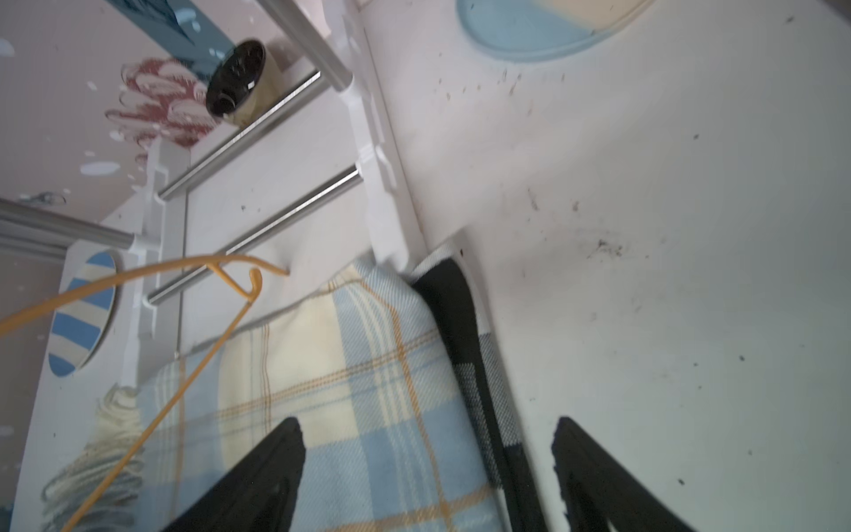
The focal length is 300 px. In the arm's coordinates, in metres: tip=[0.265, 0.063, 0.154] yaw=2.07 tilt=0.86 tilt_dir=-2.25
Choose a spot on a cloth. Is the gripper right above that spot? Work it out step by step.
Cloth: pixel (444, 275)
Where the gripper would land: (505, 398)
Gap right in the image: about -0.040 m
Gap up in the image: about 0.084 m
Image right, in the arm's axes = (cos(yaw), sin(yaw)) = (cos(2.07), sin(2.07)) = (-0.479, 0.878)
Image up, in the arm's axes = (-sin(yaw), cos(yaw)) = (-0.878, -0.479)
Move = gap right * image right + gap up * image up = -0.040 * (-0.479, 0.878) + 0.084 * (-0.878, -0.479) = (-0.055, -0.075) m
Target = tip + move = (0.265, 0.063) + (-0.055, -0.075) = (0.210, -0.012) m
Length of the move = sqrt((-0.055)^2 + (-0.075)^2) = 0.093 m
Lined up (within 0.02 m)? 0.093 >= 0.02, so no
